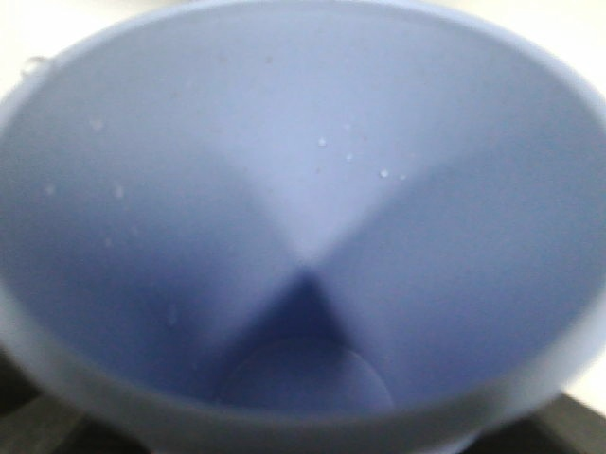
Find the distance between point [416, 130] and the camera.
109mm
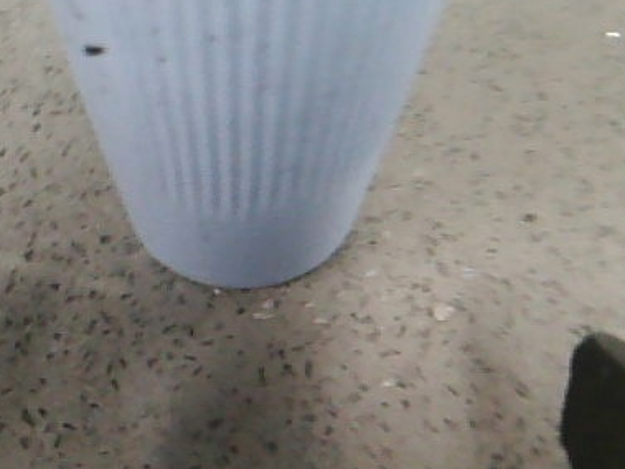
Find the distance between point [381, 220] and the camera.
197mm
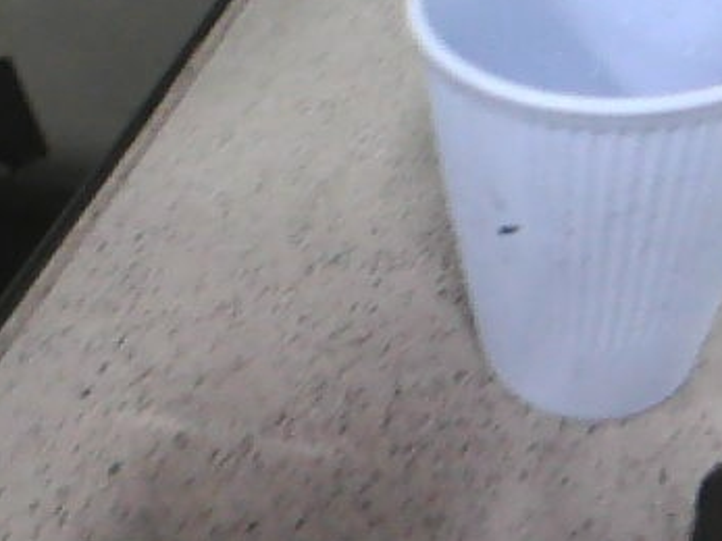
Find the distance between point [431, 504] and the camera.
248mm
